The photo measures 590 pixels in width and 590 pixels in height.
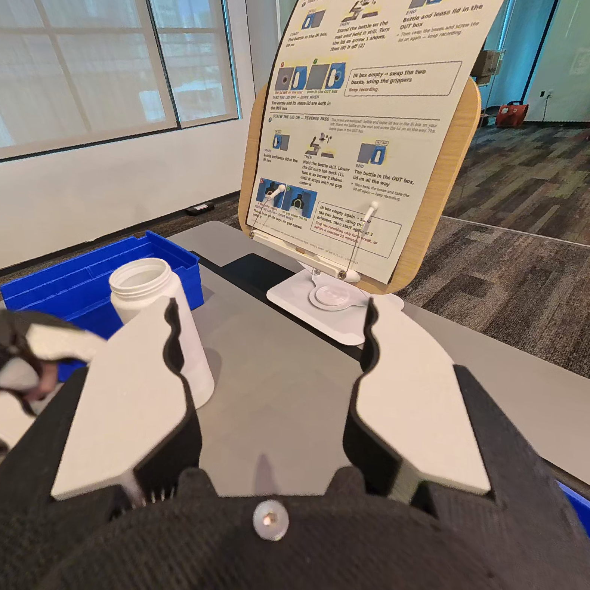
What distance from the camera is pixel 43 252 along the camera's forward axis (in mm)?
2412

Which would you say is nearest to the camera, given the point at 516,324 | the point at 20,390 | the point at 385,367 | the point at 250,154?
the point at 385,367

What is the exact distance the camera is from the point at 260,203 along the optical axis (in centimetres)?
50.8

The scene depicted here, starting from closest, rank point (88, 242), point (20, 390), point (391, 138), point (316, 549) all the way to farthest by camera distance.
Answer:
point (316, 549) < point (20, 390) < point (391, 138) < point (88, 242)

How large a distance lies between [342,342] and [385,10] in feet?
1.353

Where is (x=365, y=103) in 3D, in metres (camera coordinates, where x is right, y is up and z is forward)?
(0.081, 0.221, 0.370)

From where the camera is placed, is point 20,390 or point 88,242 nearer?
point 20,390

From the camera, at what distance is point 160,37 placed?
2592mm

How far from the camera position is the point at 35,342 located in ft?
0.796

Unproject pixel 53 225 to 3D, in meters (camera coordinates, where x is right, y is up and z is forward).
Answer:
(-1.990, 0.562, 2.399)

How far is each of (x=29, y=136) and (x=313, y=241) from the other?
2.864m

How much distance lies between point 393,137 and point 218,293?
41.8 cm

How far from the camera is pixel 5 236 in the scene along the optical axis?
7.219 feet

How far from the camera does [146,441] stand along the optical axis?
63mm

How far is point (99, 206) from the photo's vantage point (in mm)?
2601

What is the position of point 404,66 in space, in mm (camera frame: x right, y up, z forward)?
(115, 239, 339)

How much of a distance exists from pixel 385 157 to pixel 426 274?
1.771 metres

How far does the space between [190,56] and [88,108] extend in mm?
1053

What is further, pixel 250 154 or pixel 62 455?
pixel 250 154

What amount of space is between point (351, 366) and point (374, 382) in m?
0.381

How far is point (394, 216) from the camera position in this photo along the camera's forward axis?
0.360 m

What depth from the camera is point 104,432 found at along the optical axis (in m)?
0.064

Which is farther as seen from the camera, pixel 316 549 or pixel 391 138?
pixel 391 138
